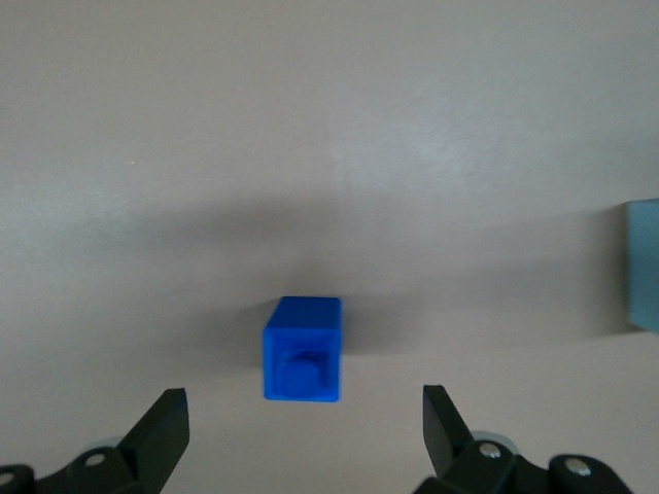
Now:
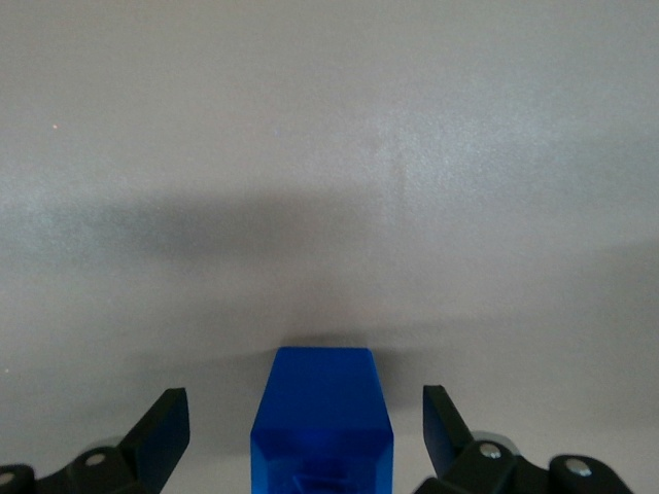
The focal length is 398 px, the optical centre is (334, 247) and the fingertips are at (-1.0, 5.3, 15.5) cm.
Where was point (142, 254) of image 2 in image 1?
[187, 240]
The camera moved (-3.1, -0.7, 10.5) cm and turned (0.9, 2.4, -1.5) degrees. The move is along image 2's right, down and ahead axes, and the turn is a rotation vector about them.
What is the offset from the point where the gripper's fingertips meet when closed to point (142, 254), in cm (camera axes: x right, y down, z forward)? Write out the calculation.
Same point in image 1: (187, 240)
Lens distortion: small
With the camera's turn undone = (187, 240) rotated by (-0.9, -2.4, 1.5) degrees = (168, 242)
Parallax in x = 168 - 142 = 26 px
Pixels from centre = 168 - 334 = -166 px
Depth = (focal length × move right - pixels from centre × move ahead) / parallax = (398 × (-3.1) - (-166) × 10.5) / 26 = (-1233.8 - (-1743)) / 26 = 509.2 / 26 = 19.6 cm
Right of the camera = (x - centre x) × depth / focal length = (142 - 334) × 19.6 / 398 = -9.5 cm
Down from the camera = (y - centre y) × depth / focal length = (254 - 247) × 19.6 / 398 = 0.3 cm
Offset = (right, down, depth) - fingertips = (-9.5, 0.3, 19.6) - (-1.0, 5.3, 15.5) = (-8.5, -5.0, 4.1) cm
Would the fingertips close on that exact spot? no
